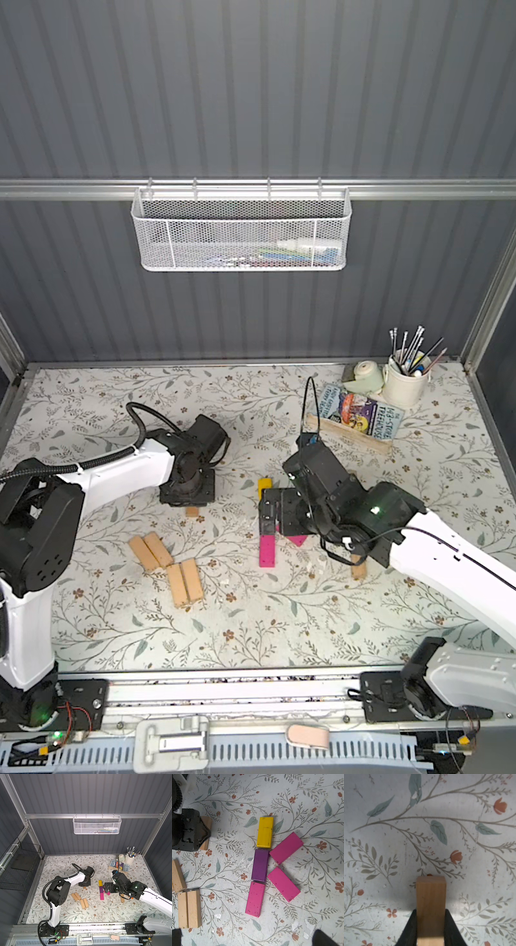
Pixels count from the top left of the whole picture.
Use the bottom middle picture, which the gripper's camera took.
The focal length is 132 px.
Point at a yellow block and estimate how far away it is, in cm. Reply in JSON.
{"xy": [265, 832], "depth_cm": 27.4}
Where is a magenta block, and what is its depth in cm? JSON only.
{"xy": [255, 899], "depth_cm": 26.1}
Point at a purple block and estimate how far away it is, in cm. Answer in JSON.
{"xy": [260, 865], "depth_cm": 26.8}
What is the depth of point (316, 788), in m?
0.268
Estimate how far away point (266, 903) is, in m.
0.268
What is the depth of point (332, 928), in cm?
22.9
